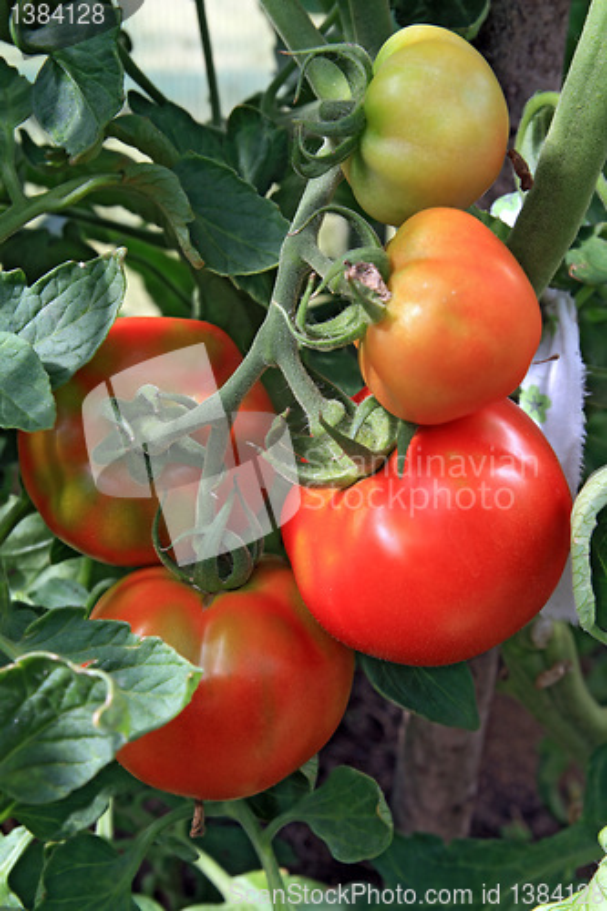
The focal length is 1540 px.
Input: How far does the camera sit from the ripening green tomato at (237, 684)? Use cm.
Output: 46.6 cm.
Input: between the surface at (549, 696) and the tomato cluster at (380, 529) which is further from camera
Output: The surface at (549, 696).
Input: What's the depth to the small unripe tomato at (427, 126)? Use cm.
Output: 40.8 cm.
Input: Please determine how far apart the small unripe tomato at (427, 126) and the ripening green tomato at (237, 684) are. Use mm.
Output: 174 mm.
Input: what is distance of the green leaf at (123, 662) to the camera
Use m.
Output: 0.426 m.
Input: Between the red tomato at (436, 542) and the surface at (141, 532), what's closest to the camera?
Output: The red tomato at (436, 542).
